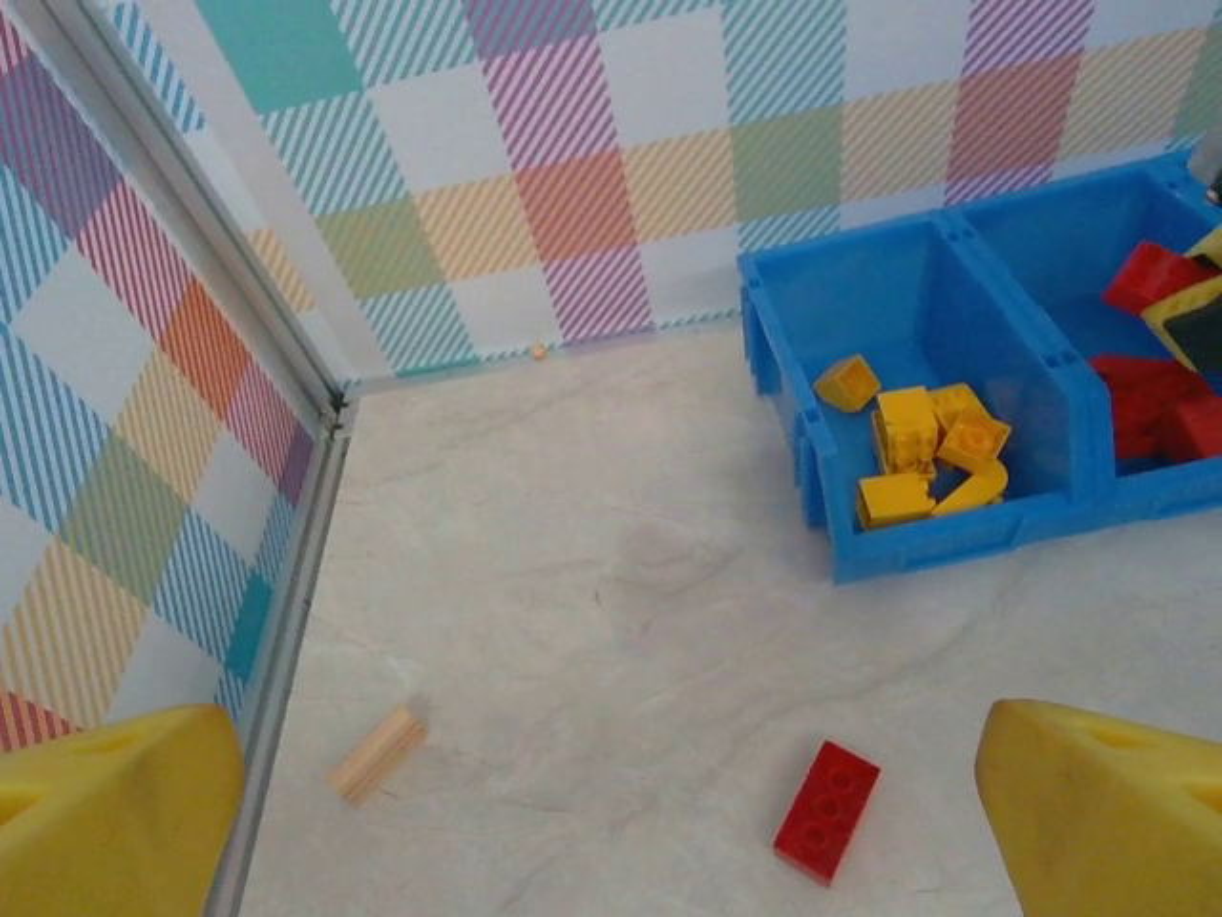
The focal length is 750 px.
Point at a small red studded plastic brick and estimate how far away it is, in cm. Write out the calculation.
Pixel: (821, 822)
Edges: (800, 866), (855, 755)
Size in pixels = √((855 − 800)² + (866 − 755)²) = 124 px
Physical size ≈ 6.4 cm
Depth = focal length × physical size / size in pixels = 750 × 6.4 / 124 = 38.7 cm
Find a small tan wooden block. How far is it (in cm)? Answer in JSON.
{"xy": [371, 763], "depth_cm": 45.4}
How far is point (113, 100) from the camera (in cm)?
51.5
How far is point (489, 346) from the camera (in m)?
0.73
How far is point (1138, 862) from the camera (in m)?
0.07
